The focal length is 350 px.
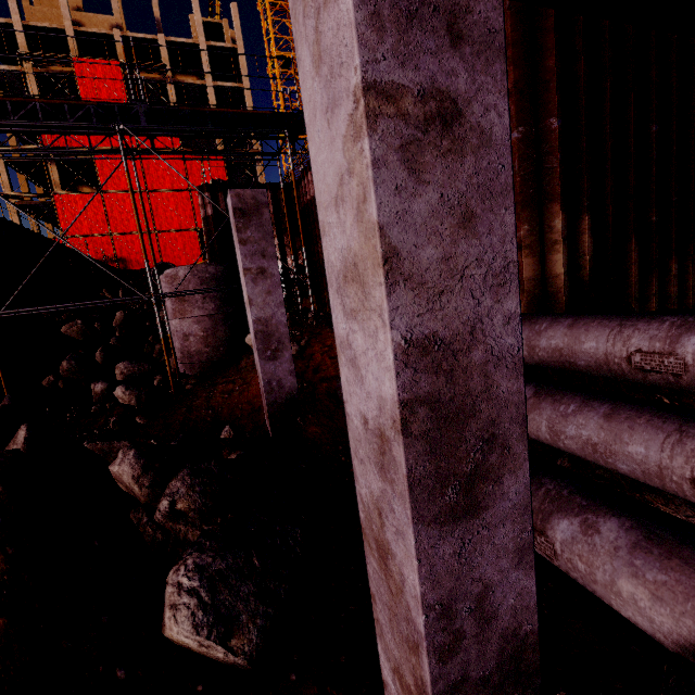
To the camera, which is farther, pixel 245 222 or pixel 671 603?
pixel 245 222

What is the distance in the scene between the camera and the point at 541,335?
4082mm

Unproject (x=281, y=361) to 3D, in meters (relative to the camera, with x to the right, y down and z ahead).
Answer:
(-1.16, 0.24, 6.11)

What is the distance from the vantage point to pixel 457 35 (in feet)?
3.90

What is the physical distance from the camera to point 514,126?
4.72 meters

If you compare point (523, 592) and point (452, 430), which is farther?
point (523, 592)

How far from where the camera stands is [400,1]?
1.11 m

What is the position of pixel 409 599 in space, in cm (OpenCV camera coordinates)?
(26, 106, 146)

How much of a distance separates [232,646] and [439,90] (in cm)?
331

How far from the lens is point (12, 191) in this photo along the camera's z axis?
1307 inches

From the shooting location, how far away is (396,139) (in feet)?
3.76

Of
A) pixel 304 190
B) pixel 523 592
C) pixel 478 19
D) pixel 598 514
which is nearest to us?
pixel 478 19

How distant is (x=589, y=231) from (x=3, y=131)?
42.3ft

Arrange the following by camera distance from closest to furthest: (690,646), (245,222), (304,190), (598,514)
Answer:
(690,646), (598,514), (245,222), (304,190)

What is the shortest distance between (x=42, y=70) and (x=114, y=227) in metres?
15.8

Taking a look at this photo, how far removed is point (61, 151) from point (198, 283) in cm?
451

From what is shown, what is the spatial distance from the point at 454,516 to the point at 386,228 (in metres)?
1.13

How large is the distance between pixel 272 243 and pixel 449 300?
5.12 meters

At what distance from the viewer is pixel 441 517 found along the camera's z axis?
4.47ft

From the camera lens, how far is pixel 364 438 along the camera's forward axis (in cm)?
163

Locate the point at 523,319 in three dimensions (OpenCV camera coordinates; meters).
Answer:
(2.25, -0.35, 4.43)

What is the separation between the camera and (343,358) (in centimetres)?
171
